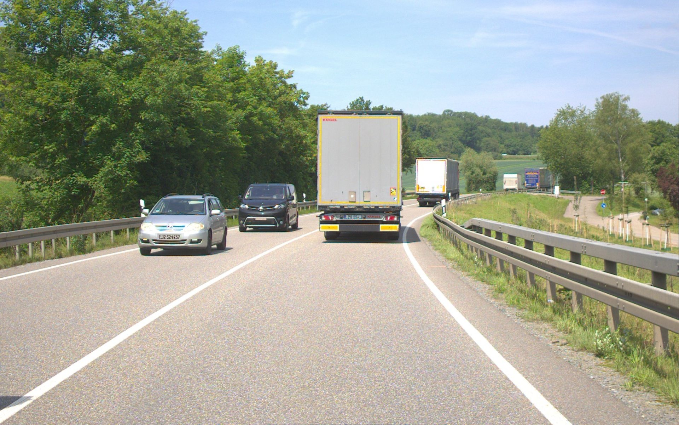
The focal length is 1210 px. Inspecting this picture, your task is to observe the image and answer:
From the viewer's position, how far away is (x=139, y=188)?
5208 centimetres

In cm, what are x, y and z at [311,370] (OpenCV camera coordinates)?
(-23, 141, 1060)

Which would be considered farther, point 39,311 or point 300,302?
point 300,302

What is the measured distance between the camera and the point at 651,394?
31.2 feet

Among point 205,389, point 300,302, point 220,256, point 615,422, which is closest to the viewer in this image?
point 615,422

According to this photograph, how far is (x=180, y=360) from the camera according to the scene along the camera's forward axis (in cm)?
1115

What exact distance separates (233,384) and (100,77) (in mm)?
43796

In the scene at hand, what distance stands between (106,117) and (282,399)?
44.1 metres

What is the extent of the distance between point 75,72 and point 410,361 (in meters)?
42.5

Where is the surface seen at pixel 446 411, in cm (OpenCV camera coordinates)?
(78, 143, 858)

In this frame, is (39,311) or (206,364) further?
(39,311)

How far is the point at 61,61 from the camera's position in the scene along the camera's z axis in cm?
5389

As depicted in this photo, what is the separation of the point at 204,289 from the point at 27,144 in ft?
123

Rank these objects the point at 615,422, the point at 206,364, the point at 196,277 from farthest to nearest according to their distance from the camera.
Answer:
the point at 196,277, the point at 206,364, the point at 615,422

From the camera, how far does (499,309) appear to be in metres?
16.3

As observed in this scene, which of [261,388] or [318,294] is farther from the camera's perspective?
[318,294]

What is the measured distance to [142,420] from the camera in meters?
8.08

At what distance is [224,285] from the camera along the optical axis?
66.1ft

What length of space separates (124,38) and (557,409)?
47.9 m

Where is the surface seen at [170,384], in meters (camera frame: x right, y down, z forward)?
(-1.35, 1.41, 9.76)

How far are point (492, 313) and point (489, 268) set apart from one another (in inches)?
365

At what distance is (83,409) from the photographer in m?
8.59

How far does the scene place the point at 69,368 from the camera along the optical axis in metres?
10.6
